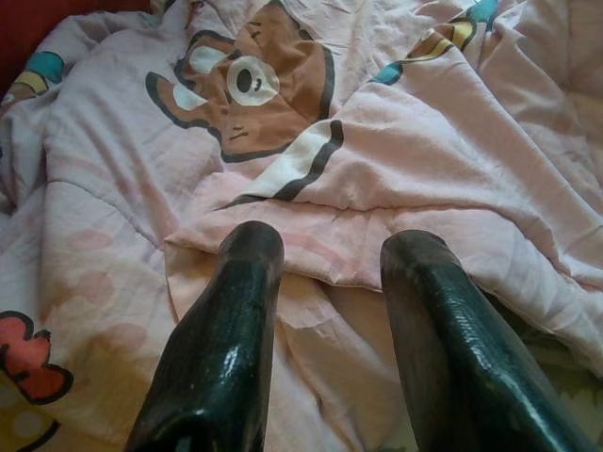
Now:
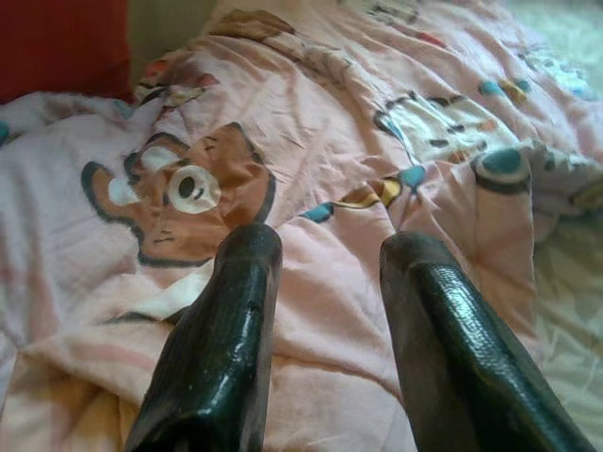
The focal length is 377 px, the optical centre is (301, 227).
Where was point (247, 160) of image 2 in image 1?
[296, 39]
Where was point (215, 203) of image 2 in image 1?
[276, 91]
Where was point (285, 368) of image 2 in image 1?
[399, 216]
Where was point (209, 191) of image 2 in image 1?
[267, 80]
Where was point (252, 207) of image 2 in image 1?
[317, 85]
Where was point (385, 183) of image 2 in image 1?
[455, 25]
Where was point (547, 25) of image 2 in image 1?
out of view
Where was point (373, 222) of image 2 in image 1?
[450, 69]
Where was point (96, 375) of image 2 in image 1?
hidden
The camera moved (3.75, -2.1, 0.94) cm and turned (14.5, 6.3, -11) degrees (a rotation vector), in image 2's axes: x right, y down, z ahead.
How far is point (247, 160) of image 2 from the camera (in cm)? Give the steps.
In image 1: (296, 39)
Lens distortion: small
Without the rotation = (296, 39) rotated by (-14.5, -6.3, 11) degrees = (281, 145)
Parallax in x = 281 - 247 = 34 px
Pixels from centre = 281 - 301 = -20 px
Depth = (focal length * move right - pixels from centre * move ahead) / parallax = (377 * 3.75 - (-20) * 0.94) / 34 = (1413.75 - (-18.8)) / 34 = 1432.55 / 34 = 42.1 cm
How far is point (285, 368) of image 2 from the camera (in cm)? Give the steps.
In image 1: (399, 216)
Lens distortion: small
Without the rotation = (399, 216) rotated by (-14.5, -6.3, 11) degrees = (349, 327)
Parallax in x = 349 - 285 = 64 px
Pixels from centre = 349 - 301 = 48 px
Depth = (focal length * move right - pixels from centre * move ahead) / parallax = (377 * 3.75 - 48 * 0.94) / 64 = (1413.75 - 45.12) / 64 = 1368.63 / 64 = 21.4 cm
